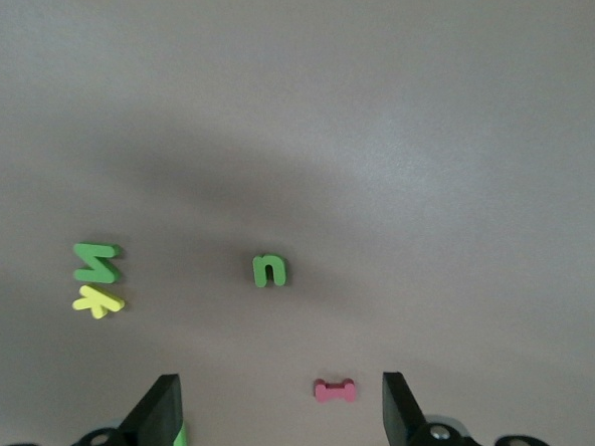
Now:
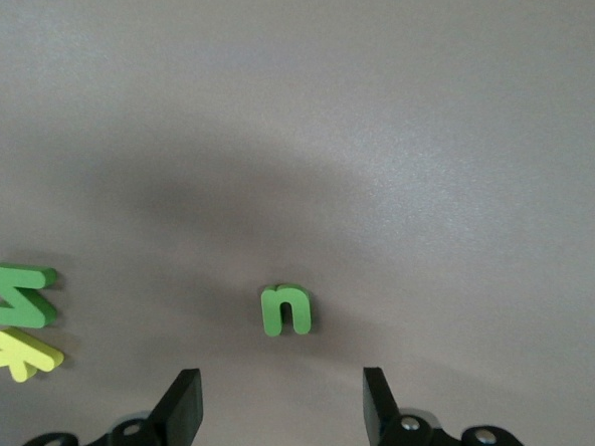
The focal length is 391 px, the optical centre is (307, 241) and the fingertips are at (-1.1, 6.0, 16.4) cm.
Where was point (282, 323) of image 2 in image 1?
[267, 279]
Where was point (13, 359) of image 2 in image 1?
[94, 303]
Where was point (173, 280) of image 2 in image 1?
[195, 251]
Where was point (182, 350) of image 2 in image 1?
[203, 297]
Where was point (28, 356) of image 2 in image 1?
[103, 301]
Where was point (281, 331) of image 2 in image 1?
[266, 284]
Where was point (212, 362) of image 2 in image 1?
[223, 304]
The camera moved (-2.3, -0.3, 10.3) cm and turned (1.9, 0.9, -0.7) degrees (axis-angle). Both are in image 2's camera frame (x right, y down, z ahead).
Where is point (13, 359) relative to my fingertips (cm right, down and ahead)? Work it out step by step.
Same point in image 1: (94, 303)
Lens distortion: small
With the camera's turn undone = (94, 303) rotated by (-1.9, -0.9, 0.7) degrees = (84, 314)
Parallax in x = 84 - 13 = 71 px
Pixels from centre = 84 - 307 = -223 px
Depth = (focal length · move right - pixels from centre · move ahead) / parallax = (391 · (-2.3) - (-223) · 10.3) / 71 = (-899.3 - (-2296.9)) / 71 = 1397.6 / 71 = 19.7 cm
Right of the camera ≈ -15.0 cm
Down from the camera ≈ 6.0 cm
Offset = (right, down, depth) - fingertips = (-15.0, 6.0, 19.7) - (-1.1, 6.0, 16.4) = (-13.9, 0.0, 3.3) cm
Is that point where the fingertips would close? no
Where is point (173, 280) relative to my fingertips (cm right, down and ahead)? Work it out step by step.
Same point in image 1: (195, 251)
Lens distortion: small
With the camera's turn undone = (195, 251) rotated by (-1.9, -0.9, 0.7) degrees = (188, 263)
Parallax in y = 263 - 280 = -17 px
Pixels from centre = 263 - 241 = 22 px
Depth = (focal length · move down - pixels from centre · move ahead) / parallax = (391 · (-0.3) - 22 · 10.3) / (-17) = (-117.3 - 226.6) / (-17) = -343.9 / (-17) = 20.2 cm
Right of the camera = (x - centre x) · depth / focal length = (173 - 307) · 20.2 / 391 = -6.9 cm
Down from the camera = (y - centre y) · depth / focal length = (280 - 241) · 20.2 / 391 = 2.0 cm
Offset = (right, down, depth) - fingertips = (-6.9, 2.0, 20.2) - (-1.1, 6.0, 16.4) = (-5.8, -4.0, 3.8) cm
Is that point where the fingertips would close? no
